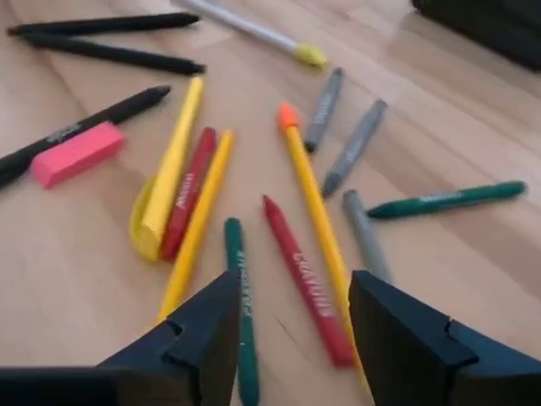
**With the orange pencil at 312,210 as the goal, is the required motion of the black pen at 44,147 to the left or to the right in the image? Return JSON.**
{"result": "right"}

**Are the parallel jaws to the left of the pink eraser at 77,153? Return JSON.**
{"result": false}

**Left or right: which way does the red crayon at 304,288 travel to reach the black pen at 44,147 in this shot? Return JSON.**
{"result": "left"}

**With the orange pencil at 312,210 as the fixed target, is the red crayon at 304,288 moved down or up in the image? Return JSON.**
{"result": "up"}

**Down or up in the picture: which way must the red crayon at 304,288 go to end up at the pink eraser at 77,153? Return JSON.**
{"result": "up"}

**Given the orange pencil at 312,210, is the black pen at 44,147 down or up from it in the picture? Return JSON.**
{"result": "up"}

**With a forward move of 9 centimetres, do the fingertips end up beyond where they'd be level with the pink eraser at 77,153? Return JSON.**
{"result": false}

